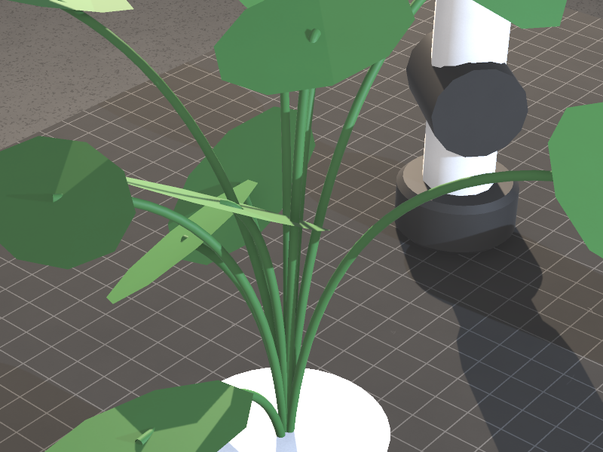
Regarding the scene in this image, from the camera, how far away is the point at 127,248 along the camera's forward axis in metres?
0.946

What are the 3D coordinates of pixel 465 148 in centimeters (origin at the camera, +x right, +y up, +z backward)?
(9.8, 4.6, -91.1)

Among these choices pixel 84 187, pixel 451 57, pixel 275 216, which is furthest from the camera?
pixel 451 57

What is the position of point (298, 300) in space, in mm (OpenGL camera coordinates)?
(-1, -32, -644)

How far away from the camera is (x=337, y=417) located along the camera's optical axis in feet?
2.230

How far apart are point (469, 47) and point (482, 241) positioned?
12.6cm

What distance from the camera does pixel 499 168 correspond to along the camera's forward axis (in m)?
0.970

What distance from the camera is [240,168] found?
73.1 centimetres

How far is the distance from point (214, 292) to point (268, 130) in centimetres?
19.9

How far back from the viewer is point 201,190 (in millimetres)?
736

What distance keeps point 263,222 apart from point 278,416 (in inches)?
4.03

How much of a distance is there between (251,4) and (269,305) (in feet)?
0.490

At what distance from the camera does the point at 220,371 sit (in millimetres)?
841

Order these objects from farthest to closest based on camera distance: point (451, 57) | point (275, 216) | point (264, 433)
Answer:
point (451, 57) → point (264, 433) → point (275, 216)

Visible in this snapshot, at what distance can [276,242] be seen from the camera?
0.956 metres

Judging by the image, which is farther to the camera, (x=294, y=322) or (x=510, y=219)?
(x=510, y=219)

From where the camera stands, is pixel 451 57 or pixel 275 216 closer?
pixel 275 216

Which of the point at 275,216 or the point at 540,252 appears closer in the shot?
the point at 275,216

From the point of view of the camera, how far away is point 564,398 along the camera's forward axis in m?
0.828

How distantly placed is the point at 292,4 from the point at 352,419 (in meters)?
0.190

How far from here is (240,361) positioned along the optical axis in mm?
850

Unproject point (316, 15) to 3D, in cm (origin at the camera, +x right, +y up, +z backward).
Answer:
(0.6, 8.3, -60.2)

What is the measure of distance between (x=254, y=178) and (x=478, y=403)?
0.192m
